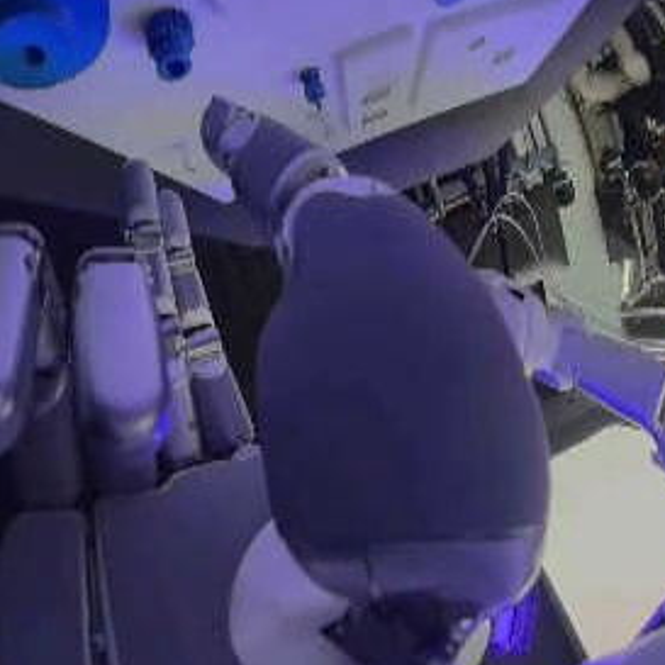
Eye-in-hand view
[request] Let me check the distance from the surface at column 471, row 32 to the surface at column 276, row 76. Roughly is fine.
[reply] 14 cm or so.
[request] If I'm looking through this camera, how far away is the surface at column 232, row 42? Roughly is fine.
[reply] Looks like 14 cm.
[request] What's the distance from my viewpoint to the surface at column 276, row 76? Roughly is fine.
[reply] Its depth is about 18 cm.
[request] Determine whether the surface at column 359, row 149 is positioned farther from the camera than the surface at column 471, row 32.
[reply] yep
